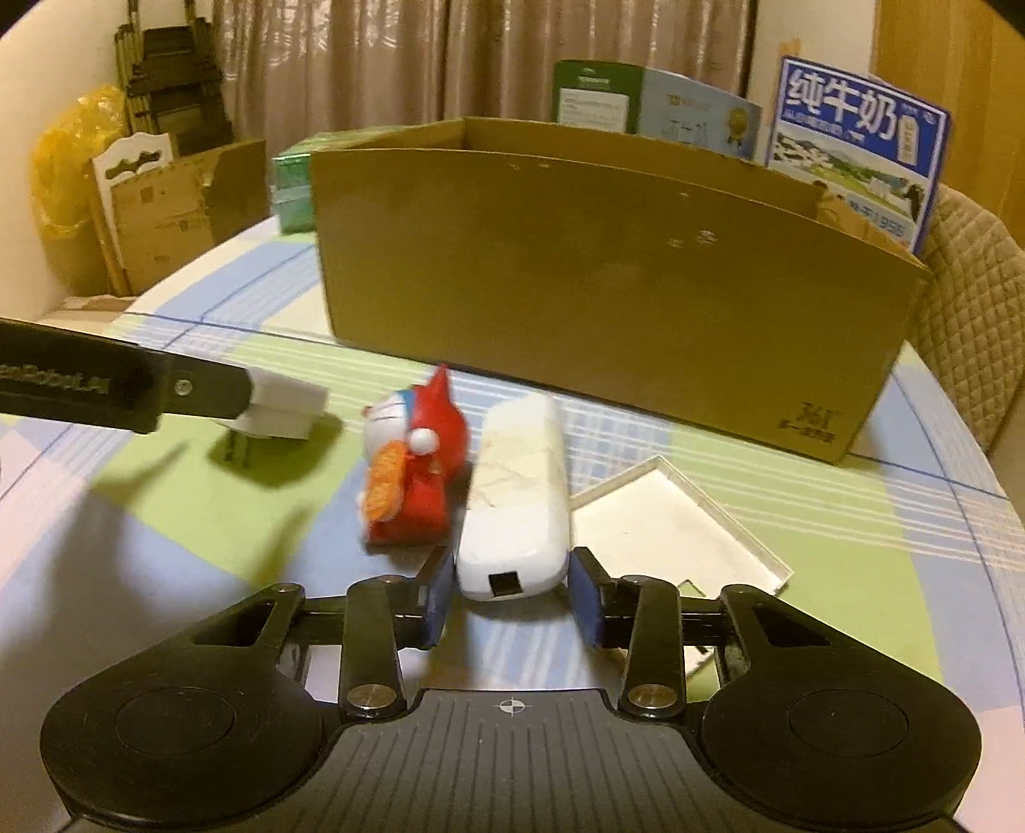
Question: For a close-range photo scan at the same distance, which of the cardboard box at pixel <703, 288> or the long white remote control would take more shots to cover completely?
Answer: the cardboard box

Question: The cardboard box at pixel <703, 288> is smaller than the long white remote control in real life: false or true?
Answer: false

